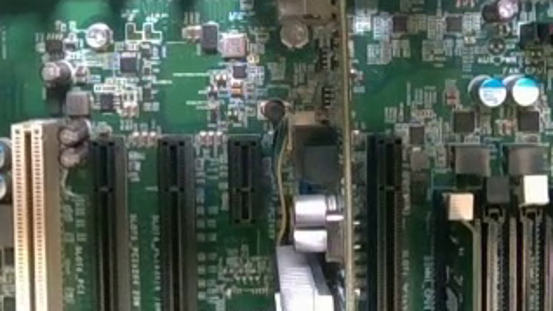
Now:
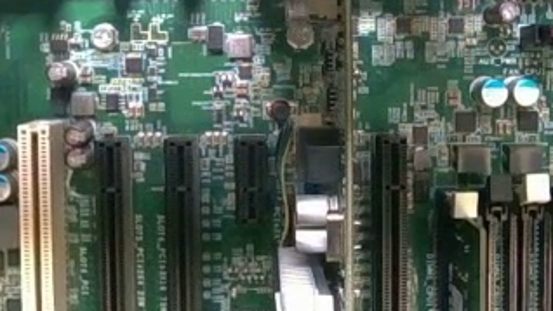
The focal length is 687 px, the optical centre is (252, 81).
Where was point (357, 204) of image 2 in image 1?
[355, 204]
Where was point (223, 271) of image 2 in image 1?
[218, 272]
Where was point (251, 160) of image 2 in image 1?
[244, 161]
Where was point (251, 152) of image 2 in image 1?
[244, 152]
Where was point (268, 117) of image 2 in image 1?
[263, 116]
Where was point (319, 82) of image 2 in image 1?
[313, 81]
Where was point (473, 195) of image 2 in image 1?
[468, 197]
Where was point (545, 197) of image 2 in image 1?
[543, 199]
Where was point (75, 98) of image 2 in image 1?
[70, 97]
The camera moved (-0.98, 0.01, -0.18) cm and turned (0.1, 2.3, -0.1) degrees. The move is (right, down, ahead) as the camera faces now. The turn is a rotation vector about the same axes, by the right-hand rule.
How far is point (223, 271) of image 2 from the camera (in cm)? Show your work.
Same point in image 1: (218, 272)
Lens distortion: small
Without the rotation = (218, 272) rotated by (-0.1, -2.3, 0.1) degrees = (190, 274)
Disparity in x = 190 - 223 = -33 px
Pixels from centre = 190 - 252 = -62 px
Depth = (focal length * move right - pixels from centre * move ahead) / disparity = (687 * (-0.98) - (-62) * (-0.18)) / (-33) = (-673.26 - 11.16) / (-33) = -684.42 / (-33) = 20.7 cm
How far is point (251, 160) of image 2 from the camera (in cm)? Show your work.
Same point in image 1: (244, 161)
Lens distortion: small
Without the rotation = (244, 161) rotated by (-0.1, -2.3, 0.1) degrees = (216, 162)
Disparity in x = 216 - 251 = -35 px
Pixels from centre = 216 - 252 = -36 px
Depth = (focal length * move right - pixels from centre * move ahead) / disparity = (687 * (-0.98) - (-36) * (-0.18)) / (-35) = (-673.26 - 6.48) / (-35) = -679.74 / (-35) = 19.4 cm
